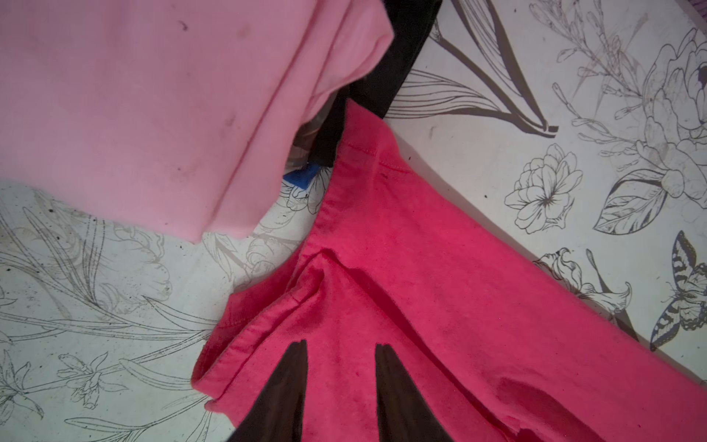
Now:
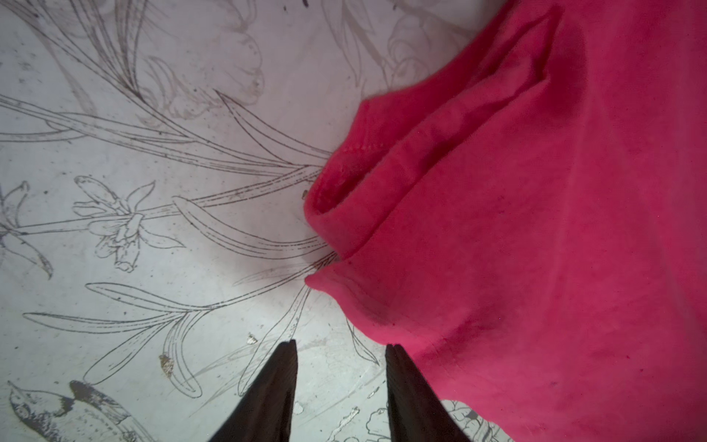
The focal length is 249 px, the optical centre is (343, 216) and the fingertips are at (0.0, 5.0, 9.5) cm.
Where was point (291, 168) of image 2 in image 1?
[193, 333]
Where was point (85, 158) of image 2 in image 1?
[65, 344]
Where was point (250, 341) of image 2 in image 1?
out of view
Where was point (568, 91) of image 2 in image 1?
[327, 302]
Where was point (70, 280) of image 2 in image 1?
[55, 419]
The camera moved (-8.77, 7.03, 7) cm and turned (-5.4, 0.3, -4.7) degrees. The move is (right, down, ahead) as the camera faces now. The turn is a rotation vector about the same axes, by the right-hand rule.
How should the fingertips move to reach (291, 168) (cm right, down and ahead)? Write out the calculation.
Match in image 1: (193, 333)
Lens distortion: small, but non-square pixels can throw off triangulation
Depth by eye ≈ 10.7 cm
Right of the camera ≈ -2.2 cm
Down from the camera ≈ -1.9 cm
From the fingertips = (right, down, depth) − fingertips = (-2.2, -1.9, 10.7) − (0.0, 5.0, 9.5) = (-2.2, -6.9, 1.2) cm
Would closing now pinch that exact spot? no
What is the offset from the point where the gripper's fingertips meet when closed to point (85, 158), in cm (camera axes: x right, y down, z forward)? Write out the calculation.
Match in image 1: (65, 344)
Lens distortion: small, but non-square pixels can throw off triangulation
Depth by eye ≈ 9.9 cm
Right of the camera = (x − centre x) × depth ÷ focal length = (85 − 343) × 9.9 ÷ 249 = -10.3 cm
Down from the camera = (y − centre y) × depth ÷ focal length = (158 − 216) × 9.9 ÷ 249 = -2.3 cm
From the fingertips = (right, down, depth) − fingertips = (-10.3, -2.3, 9.9) − (0.0, 5.0, 9.5) = (-10.3, -7.3, 0.4) cm
Would closing now pinch that exact spot? no
